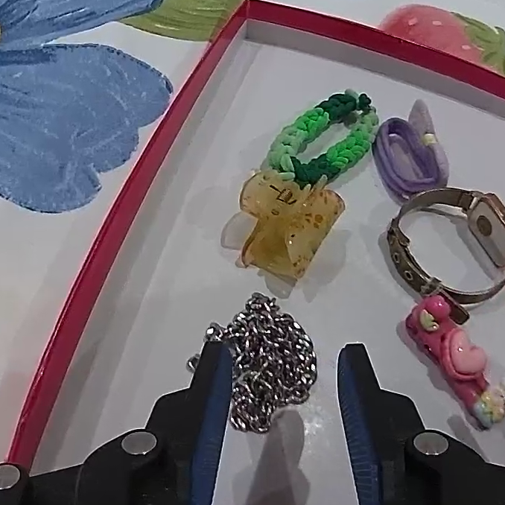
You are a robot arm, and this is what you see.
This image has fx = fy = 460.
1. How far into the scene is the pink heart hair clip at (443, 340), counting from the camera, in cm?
roughly 16.7 cm
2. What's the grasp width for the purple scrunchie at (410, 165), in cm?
roughly 3.3 cm
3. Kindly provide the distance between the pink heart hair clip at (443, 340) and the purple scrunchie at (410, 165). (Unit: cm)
roughly 9.0 cm
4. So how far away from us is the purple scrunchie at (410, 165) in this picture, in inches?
roughly 8.6 in
